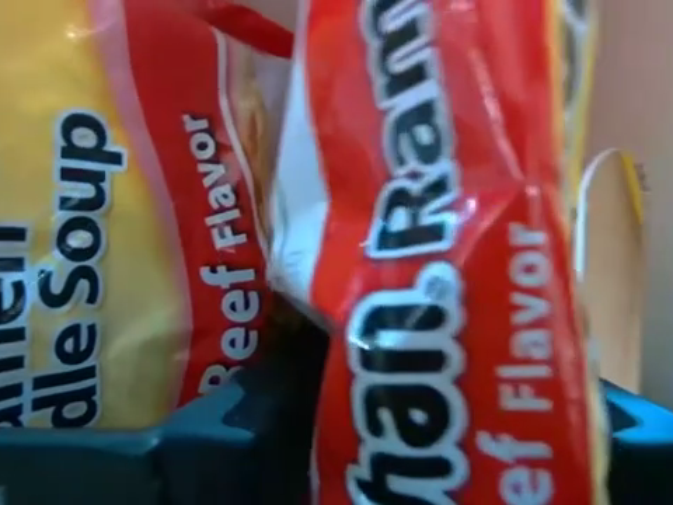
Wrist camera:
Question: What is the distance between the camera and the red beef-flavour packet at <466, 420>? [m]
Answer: 0.050 metres

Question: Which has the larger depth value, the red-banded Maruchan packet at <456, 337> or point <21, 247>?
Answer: point <21, 247>

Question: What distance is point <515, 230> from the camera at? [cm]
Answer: 4.8 centimetres

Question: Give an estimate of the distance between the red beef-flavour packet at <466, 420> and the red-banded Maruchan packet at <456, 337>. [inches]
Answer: 0.4 inches

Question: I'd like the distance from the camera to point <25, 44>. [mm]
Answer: 72 millimetres

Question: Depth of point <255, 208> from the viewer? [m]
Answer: 0.089 metres

